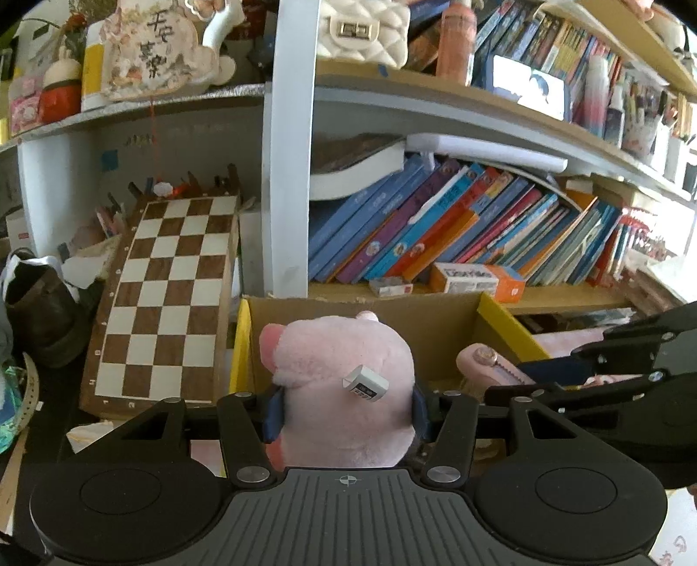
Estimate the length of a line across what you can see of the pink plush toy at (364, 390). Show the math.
True size ≈ 4.9 cm
Endpoints: (284, 401), (413, 384)
Size in pixels = √((413 − 284)² + (401 − 384)²) = 130 px
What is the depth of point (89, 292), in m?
0.329
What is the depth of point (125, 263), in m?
0.305
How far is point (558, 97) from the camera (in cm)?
33.7
